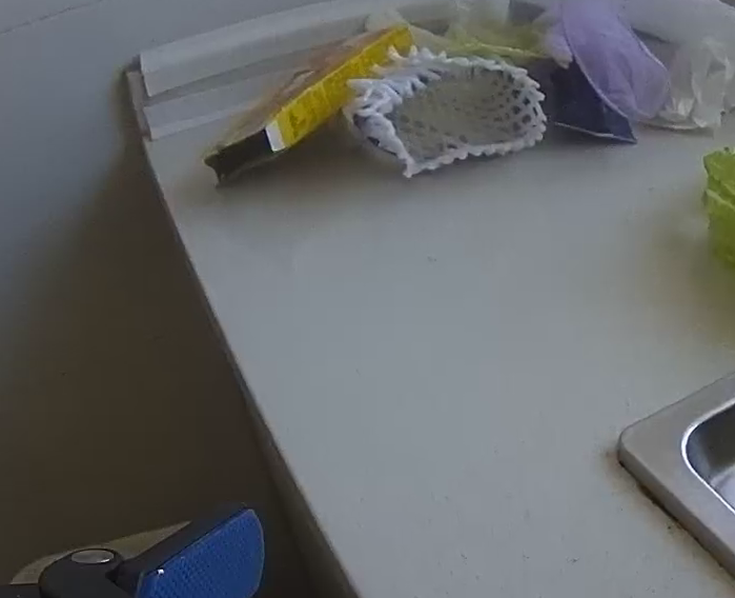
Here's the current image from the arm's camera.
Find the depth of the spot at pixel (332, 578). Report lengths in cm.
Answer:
About 25.4 centimeters.
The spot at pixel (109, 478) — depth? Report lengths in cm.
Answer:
About 72.0 centimeters.
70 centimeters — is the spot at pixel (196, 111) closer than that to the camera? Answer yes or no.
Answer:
Yes.
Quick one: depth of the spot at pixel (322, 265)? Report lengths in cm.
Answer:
About 38.8 centimeters.
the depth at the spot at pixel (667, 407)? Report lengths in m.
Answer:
About 0.273 meters.
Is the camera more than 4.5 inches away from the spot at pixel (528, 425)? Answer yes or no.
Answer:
Yes.
